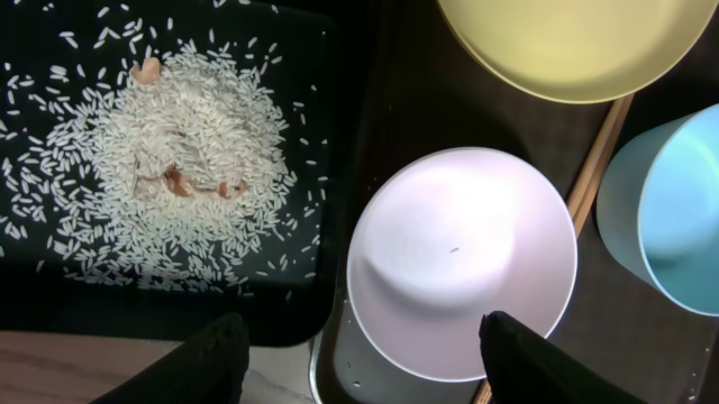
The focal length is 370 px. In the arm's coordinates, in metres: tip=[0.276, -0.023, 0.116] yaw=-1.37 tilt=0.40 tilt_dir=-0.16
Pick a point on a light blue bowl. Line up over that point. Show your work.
Light blue bowl: at (657, 198)
Where the gripper would land: (331, 245)
Gap right in the image: about 0.219 m
Gap up in the image: about 0.027 m
Image right, in the arm's axes = (cos(yaw), sin(yaw)) = (cos(-1.37), sin(-1.37)) = (0.199, -0.980)
Image up, in the arm's axes = (-sin(yaw), cos(yaw)) = (0.980, 0.199)
Move = gap right * image right + gap up * image up = 0.219 * (0.199, -0.980) + 0.027 * (0.980, 0.199) = (0.070, -0.209) m
Goal = tip + move = (0.276, -0.023) + (0.070, -0.209) = (0.346, -0.232) m
Length of the move = sqrt(0.070^2 + (-0.209)^2) = 0.220 m
Lined up before the move (within 0.02 m)? 0.220 >= 0.02, so no
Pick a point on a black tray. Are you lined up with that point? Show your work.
Black tray: at (58, 304)
Where the gripper would land: (331, 245)
Gap right in the image: about -0.141 m
Gap up in the image: about -0.029 m
Image right, in the arm's axes = (cos(yaw), sin(yaw)) = (cos(-1.37), sin(-1.37)) = (0.199, -0.980)
Image up, in the arm's axes = (-sin(yaw), cos(yaw)) = (0.980, 0.199)
Move = gap right * image right + gap up * image up = -0.141 * (0.199, -0.980) + (-0.029) * (0.980, 0.199) = (-0.056, 0.132) m
Goal = tip + move = (0.276, -0.023) + (-0.056, 0.132) = (0.220, 0.109) m
Length of the move = sqrt((-0.056)^2 + 0.132^2) = 0.143 m
Lined up (within 0.02 m)? 0.143 >= 0.02, so no
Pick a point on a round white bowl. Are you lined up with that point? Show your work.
Round white bowl: at (463, 247)
Where the gripper would land: (331, 245)
Gap right in the image: about 0.082 m
Gap up in the image: about -0.003 m
Image right, in the arm's axes = (cos(yaw), sin(yaw)) = (cos(-1.37), sin(-1.37)) = (0.199, -0.980)
Image up, in the arm's axes = (-sin(yaw), cos(yaw)) = (0.980, 0.199)
Move = gap right * image right + gap up * image up = 0.082 * (0.199, -0.980) + (-0.003) * (0.980, 0.199) = (0.013, -0.081) m
Goal = tip + move = (0.276, -0.023) + (0.013, -0.081) = (0.289, -0.104) m
Length of the move = sqrt(0.013^2 + (-0.081)^2) = 0.082 m
Lined up (within 0.02 m)? 0.082 >= 0.02, so no
